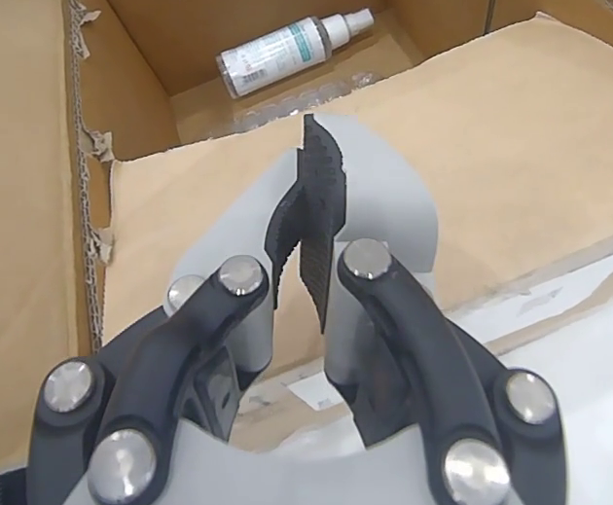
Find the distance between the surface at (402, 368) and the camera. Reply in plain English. Relative to the camera, the surface at (402, 368) sits at a depth of 7.7 centimeters.
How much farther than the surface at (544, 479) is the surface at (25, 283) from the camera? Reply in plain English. In this image, the surface at (25, 283) is behind the surface at (544, 479) by roughly 9.7 centimeters.
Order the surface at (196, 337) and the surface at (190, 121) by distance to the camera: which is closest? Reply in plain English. Out of the surface at (196, 337) and the surface at (190, 121), closest to the camera is the surface at (196, 337).
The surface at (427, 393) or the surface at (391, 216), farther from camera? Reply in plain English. Of the surface at (427, 393) and the surface at (391, 216), the more distant from the viewpoint is the surface at (391, 216).
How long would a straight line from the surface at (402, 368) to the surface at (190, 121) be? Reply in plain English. From the surface at (402, 368) to the surface at (190, 121) it is 36.7 centimeters.
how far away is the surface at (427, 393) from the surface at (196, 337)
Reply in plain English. distance from the surface at (196, 337) to the surface at (427, 393) is roughly 3.6 centimeters
